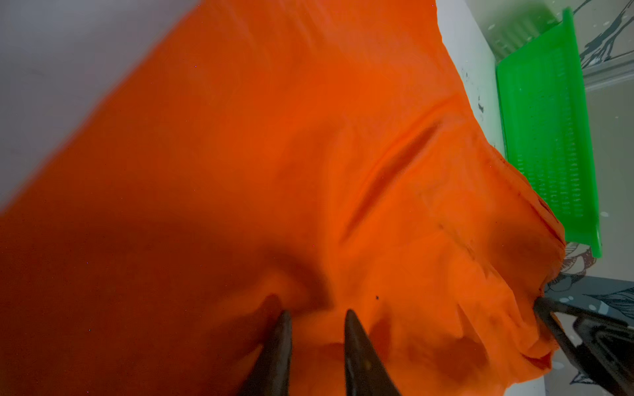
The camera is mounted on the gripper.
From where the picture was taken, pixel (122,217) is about 6 cm away.
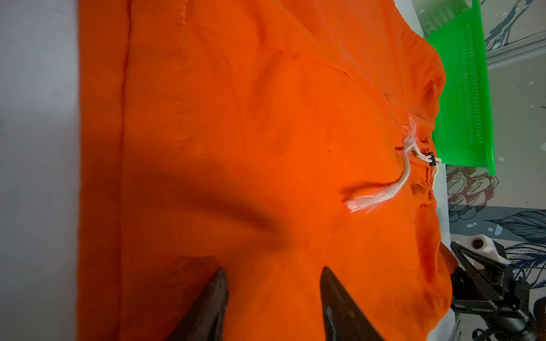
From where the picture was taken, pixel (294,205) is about 12 cm away.
